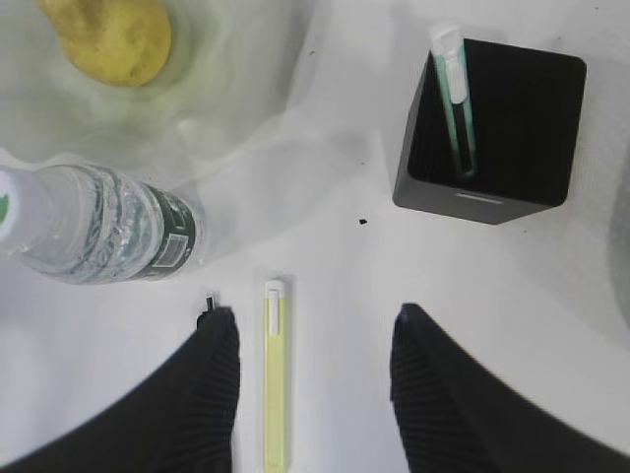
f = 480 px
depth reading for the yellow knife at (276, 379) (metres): 0.33
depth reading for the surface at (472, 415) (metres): 0.07
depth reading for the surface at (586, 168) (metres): 0.32
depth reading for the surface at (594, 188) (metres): 0.32
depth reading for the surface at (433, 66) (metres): 0.24
